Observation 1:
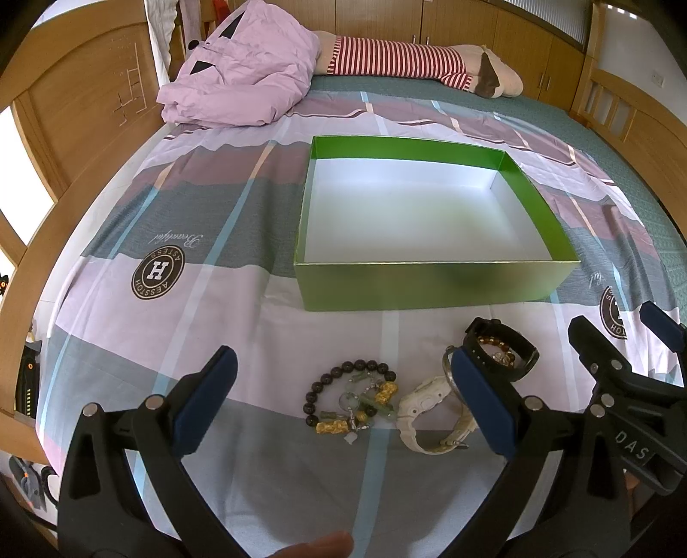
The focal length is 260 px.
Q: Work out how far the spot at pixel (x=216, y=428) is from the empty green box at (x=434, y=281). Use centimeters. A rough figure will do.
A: They're about 22 cm apart.
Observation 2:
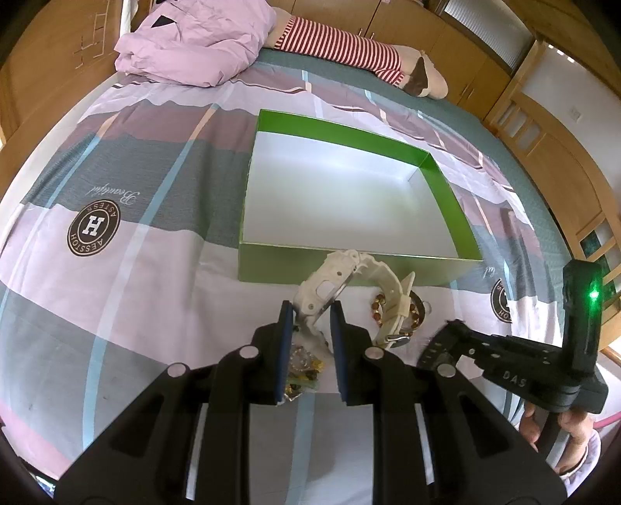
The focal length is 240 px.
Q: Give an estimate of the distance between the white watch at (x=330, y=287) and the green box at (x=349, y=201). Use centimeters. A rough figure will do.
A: Straight line: 23 cm.
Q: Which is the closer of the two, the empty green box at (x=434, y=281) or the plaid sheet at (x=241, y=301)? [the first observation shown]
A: Should be the empty green box.
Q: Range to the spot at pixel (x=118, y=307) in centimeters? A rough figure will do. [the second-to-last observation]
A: The camera is 23 cm from the spot at pixel (x=118, y=307).
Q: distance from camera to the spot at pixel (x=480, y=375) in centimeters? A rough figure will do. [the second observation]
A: 23 cm, roughly.
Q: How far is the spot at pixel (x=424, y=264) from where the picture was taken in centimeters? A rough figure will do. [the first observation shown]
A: Its depth is about 18 cm.
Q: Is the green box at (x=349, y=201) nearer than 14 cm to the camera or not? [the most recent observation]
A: no
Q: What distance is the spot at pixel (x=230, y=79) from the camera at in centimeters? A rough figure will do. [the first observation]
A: Its depth is about 46 cm.
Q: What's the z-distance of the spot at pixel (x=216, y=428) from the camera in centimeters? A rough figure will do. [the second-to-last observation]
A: Roughly 17 cm from the viewpoint.
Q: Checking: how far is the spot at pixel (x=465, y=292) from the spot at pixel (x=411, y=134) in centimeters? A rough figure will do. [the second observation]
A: 42 cm
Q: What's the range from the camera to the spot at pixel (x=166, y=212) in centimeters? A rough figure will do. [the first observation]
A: Maybe 33 cm.
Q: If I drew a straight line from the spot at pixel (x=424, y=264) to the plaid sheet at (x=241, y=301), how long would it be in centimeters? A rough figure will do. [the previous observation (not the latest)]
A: Straight line: 17 cm.
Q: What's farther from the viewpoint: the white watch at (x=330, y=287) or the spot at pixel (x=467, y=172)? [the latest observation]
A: Probably the spot at pixel (x=467, y=172).
